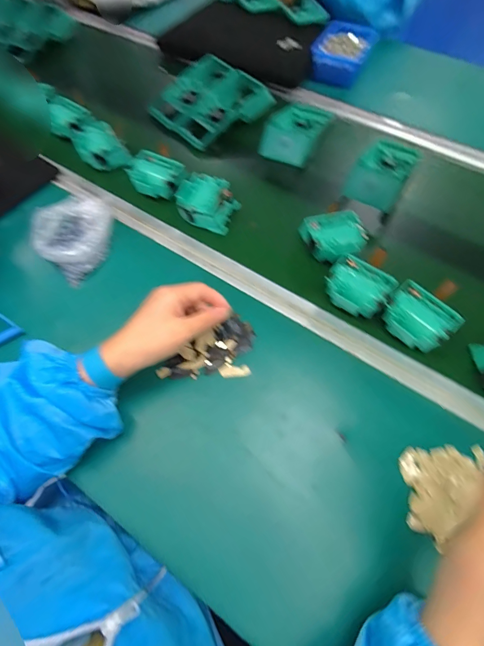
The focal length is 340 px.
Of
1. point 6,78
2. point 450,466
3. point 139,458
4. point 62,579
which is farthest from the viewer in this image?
point 6,78

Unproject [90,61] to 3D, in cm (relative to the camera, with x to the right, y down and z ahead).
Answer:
(-37.5, -64.6, 85.0)

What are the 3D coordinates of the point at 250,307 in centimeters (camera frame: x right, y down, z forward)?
(1.1, -2.0, 46.4)

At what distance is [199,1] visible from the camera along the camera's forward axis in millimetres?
946

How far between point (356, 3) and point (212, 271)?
0.85 metres

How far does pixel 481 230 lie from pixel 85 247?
1.971 ft

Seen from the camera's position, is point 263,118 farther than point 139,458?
Yes

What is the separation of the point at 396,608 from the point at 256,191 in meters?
0.56

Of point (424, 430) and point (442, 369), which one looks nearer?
point (424, 430)

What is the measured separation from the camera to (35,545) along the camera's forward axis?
26.5 cm

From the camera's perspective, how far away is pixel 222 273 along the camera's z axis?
49.5 cm

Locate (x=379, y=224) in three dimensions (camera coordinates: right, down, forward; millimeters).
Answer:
(220, -157, 548)

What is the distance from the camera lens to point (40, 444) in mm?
333

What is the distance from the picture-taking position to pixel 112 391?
374 millimetres

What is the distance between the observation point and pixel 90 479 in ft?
1.32

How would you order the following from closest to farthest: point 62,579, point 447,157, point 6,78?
point 62,579 < point 447,157 < point 6,78

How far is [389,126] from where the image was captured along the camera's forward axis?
25.68 inches

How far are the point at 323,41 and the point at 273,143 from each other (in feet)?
1.22

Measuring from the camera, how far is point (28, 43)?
0.81 m

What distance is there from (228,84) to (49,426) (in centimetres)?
66.8

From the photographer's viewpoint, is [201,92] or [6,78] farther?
[6,78]

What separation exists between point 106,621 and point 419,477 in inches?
12.21

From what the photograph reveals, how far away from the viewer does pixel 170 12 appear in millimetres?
943
